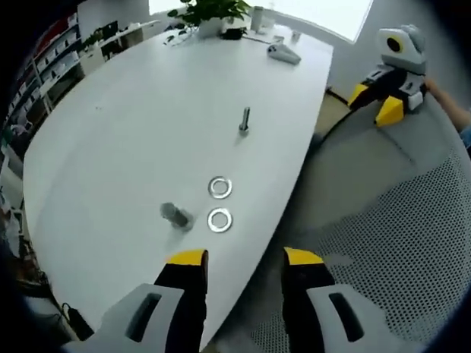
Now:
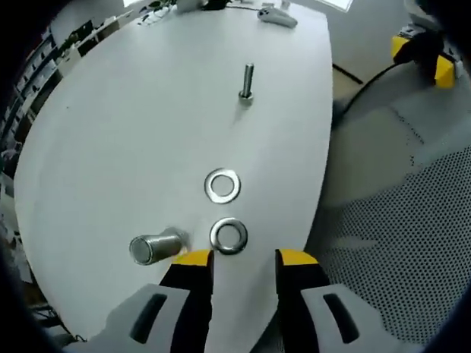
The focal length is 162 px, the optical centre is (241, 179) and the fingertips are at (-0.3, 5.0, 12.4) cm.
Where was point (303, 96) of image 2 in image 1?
[288, 130]
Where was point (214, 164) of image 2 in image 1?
[216, 171]
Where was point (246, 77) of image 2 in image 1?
[244, 116]
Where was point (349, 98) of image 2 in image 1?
[328, 130]
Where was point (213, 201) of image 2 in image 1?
[212, 196]
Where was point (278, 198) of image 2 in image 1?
[258, 200]
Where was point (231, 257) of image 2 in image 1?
[220, 235]
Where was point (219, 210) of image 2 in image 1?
[216, 202]
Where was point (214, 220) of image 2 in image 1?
[211, 208]
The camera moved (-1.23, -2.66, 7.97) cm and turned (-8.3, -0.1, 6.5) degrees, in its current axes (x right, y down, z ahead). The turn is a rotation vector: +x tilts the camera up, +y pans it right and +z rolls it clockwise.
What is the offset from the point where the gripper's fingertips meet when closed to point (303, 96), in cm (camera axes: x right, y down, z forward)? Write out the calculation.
Match in image 1: (288, 130)
Lens distortion: too large to triangulate
Estimated depth ≈ 21.9 cm
Right of the camera ≈ 9.9 cm
Down from the camera ≈ -13.3 cm
Offset = (right, down, depth) − fingertips = (9.9, -13.3, 21.9) − (-0.3, 5.0, 12.4) = (10.2, -18.3, 9.5) cm
Between the fingers? no
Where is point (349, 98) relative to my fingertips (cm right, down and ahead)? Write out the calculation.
Match in image 1: (328, 130)
Lens distortion: too large to triangulate
Estimated depth ≈ 19.3 cm
Right of the camera ≈ 17.5 cm
Down from the camera ≈ -13.1 cm
Offset = (right, down, depth) − fingertips = (17.5, -13.1, 19.3) − (-0.3, 5.0, 12.4) = (17.8, -18.1, 6.9) cm
Between the fingers? no
